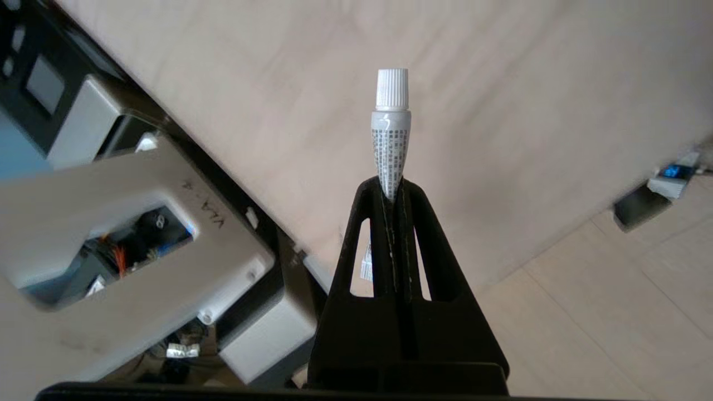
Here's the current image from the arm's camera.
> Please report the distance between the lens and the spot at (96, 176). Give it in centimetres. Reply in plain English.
Maybe 31.4 cm.
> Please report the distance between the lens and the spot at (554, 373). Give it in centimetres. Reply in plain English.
Maybe 101.8 cm.
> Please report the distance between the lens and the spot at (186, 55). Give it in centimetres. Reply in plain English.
Maybe 20.7 cm.
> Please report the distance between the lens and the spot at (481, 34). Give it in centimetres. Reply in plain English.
Maybe 15.1 cm.
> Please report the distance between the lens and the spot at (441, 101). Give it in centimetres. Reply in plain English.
Maybe 16.5 cm.
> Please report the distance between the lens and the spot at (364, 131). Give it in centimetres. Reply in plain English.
Maybe 18.2 cm.
